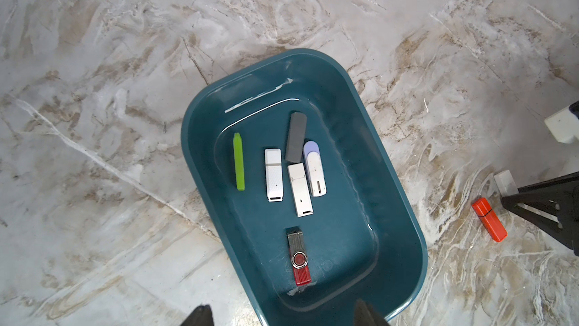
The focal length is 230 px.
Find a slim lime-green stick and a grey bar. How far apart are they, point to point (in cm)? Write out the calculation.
Slim lime-green stick: pixel (238, 162), depth ≈ 23.7 cm
Grey bar: pixel (297, 137), depth ≈ 25.7 cm
Offset in the image plane ≈ 6.9 cm
Depth offset = 25.7 - 23.7 = 2.0 cm
Straight-line distance = sqrt(offset in the image plane^2 + depth offset^2) = sqrt(6.9^2 + 2.0^2) = 7.2 cm
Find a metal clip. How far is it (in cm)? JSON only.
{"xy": [299, 259], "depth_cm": 24.8}
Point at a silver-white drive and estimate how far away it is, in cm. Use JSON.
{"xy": [300, 189], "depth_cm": 25.3}
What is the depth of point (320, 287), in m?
0.25
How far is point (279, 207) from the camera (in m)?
0.25
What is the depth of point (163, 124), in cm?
24.6
